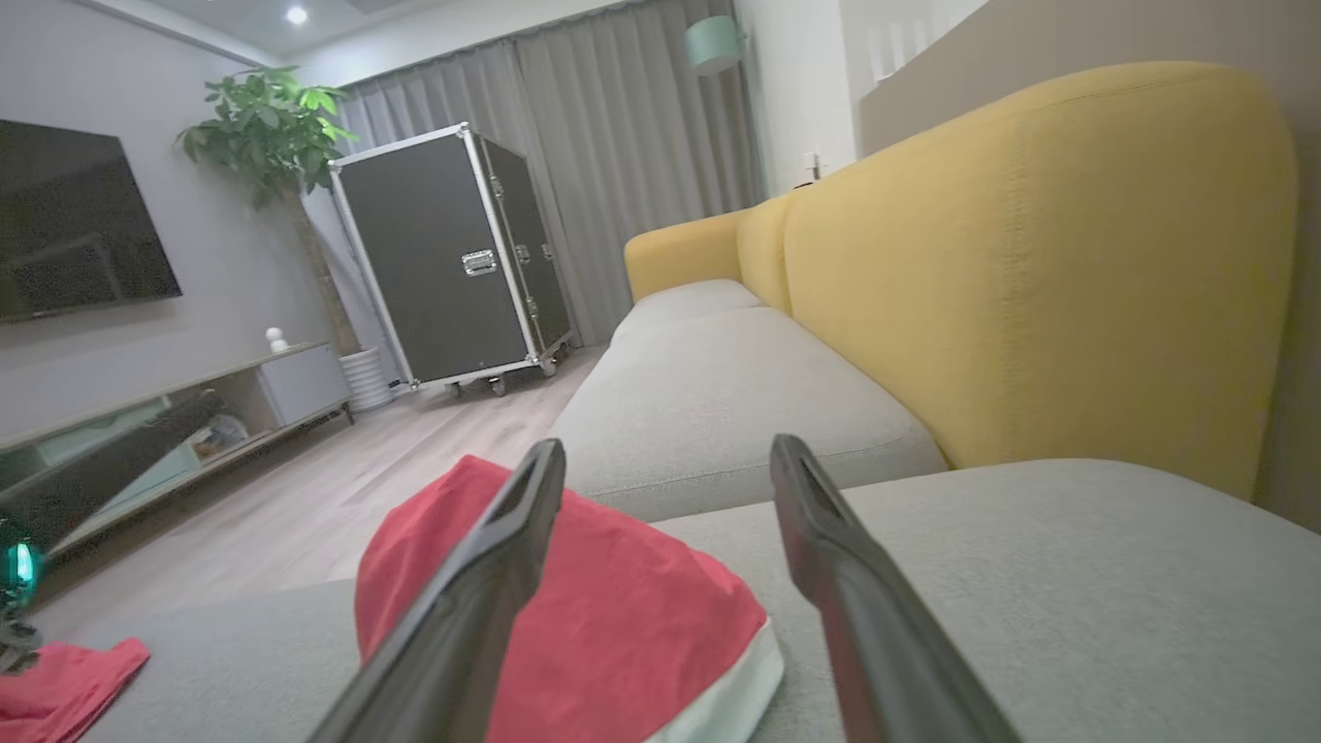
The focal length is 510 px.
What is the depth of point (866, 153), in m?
1.586
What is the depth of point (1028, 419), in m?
0.522
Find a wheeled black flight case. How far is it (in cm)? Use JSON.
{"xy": [443, 259], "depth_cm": 250.0}
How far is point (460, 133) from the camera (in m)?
2.324
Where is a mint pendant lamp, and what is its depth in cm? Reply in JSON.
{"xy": [713, 43], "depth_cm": 269.1}
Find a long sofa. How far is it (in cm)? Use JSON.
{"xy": [723, 402], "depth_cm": 73.2}
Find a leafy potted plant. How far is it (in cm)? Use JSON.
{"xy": [274, 130], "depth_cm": 257.8}
